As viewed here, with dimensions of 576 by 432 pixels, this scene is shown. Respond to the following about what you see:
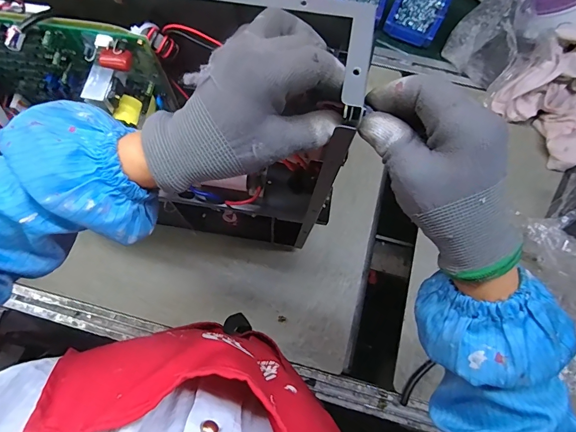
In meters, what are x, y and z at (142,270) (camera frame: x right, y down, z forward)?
(-0.260, 0.096, 0.657)

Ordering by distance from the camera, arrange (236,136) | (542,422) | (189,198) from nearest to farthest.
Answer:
(236,136), (542,422), (189,198)

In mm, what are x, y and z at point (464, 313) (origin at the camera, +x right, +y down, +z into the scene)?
(123, 68, 271)

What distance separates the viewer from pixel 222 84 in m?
0.224

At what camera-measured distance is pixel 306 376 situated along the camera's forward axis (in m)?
0.637

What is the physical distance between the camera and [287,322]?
2.125 feet

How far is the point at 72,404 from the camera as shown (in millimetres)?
211

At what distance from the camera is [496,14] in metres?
0.689

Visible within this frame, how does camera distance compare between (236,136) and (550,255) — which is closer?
(236,136)

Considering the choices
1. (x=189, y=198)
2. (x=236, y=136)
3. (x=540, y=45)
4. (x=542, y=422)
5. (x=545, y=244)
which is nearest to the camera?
(x=236, y=136)

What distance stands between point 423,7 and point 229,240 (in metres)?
0.651

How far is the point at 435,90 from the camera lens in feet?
0.759

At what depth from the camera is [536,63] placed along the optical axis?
28.93 inches

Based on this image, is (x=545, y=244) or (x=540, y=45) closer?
(x=545, y=244)

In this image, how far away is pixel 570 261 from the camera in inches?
24.69

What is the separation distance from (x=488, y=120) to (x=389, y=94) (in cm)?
6.1

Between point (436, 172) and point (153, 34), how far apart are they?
23.3 centimetres

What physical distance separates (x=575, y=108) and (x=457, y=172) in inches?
27.44

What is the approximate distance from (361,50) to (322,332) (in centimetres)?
50.3

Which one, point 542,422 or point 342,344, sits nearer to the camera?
point 542,422

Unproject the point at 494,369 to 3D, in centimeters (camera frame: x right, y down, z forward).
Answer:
(13.5, 10.0, 25.5)

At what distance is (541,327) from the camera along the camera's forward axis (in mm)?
263

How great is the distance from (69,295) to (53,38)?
18.91 inches
